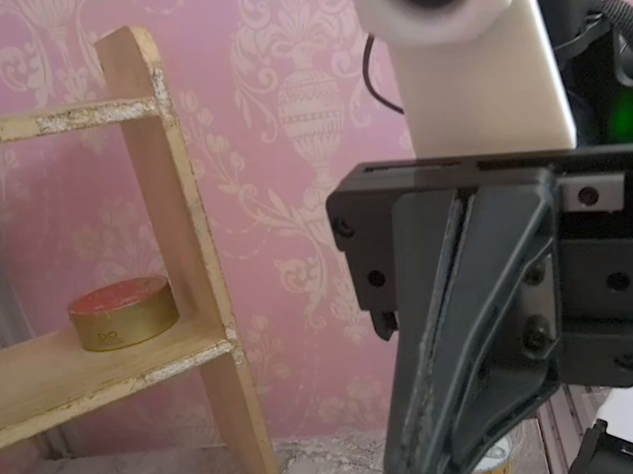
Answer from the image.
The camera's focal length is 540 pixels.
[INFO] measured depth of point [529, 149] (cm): 16.5
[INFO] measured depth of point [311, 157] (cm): 70.4
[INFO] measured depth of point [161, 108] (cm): 50.4
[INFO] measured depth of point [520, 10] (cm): 13.5
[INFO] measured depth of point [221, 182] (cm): 74.0
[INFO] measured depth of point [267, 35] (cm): 67.9
